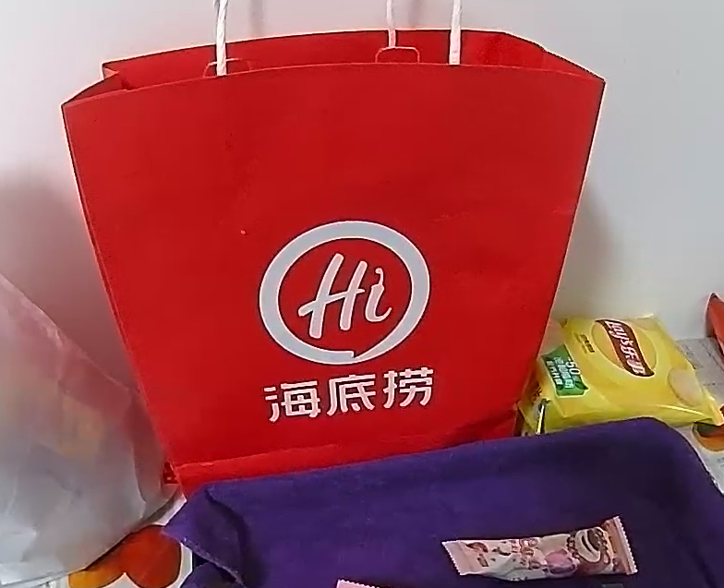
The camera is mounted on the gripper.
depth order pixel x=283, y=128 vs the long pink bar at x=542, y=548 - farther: long pink bar at x=542, y=548
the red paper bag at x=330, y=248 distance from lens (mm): 264
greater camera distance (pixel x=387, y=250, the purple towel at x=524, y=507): purple towel at x=524, y=507
